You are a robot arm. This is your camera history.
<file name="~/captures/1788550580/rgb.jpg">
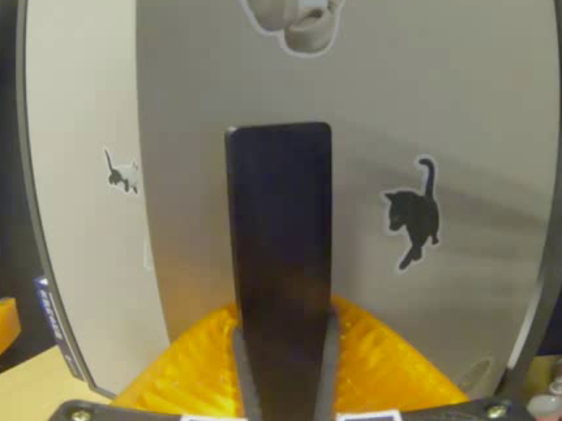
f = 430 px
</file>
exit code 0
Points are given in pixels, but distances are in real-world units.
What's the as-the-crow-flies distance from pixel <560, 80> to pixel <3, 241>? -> Best guess: 991 millimeters.
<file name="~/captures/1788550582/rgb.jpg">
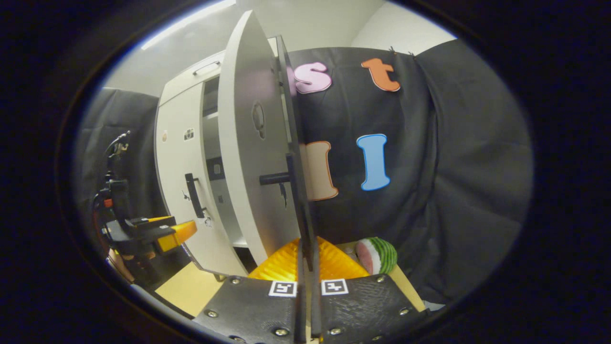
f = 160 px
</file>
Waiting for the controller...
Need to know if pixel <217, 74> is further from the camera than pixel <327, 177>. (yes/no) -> no
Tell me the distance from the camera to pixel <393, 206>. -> The camera is 715 millimeters from pixel <393, 206>.
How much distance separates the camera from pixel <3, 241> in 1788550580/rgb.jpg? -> Around 778 millimeters.
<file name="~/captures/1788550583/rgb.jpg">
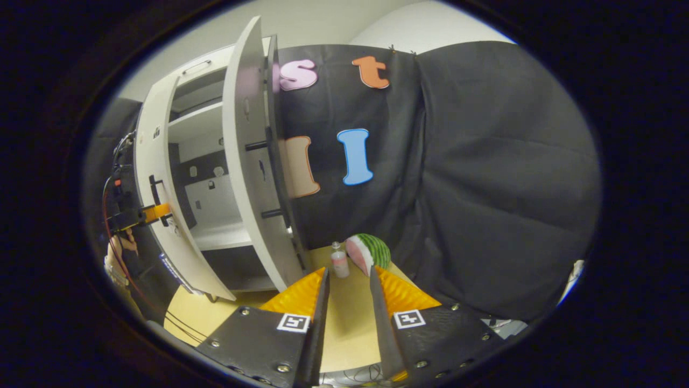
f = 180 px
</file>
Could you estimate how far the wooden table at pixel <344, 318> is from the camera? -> I'd say 476 millimeters.
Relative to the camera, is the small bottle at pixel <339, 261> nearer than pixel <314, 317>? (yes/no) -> no
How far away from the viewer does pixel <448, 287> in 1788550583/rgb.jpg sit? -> It's about 835 millimeters away.
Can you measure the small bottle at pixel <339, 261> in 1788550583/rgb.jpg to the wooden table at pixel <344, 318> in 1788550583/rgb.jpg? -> About 273 millimeters.
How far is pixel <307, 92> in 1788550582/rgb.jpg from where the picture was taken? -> That's 614 millimeters.
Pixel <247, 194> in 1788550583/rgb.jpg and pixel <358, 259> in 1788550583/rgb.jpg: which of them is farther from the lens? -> pixel <358, 259> in 1788550583/rgb.jpg
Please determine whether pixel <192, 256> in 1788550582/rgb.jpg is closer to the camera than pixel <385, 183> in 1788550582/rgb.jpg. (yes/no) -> yes
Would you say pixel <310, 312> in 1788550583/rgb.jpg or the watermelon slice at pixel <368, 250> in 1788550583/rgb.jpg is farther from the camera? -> I think the watermelon slice at pixel <368, 250> in 1788550583/rgb.jpg.
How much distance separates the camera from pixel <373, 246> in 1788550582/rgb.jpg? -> Roughly 571 millimeters from the viewpoint.
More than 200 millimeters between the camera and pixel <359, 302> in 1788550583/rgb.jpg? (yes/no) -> yes
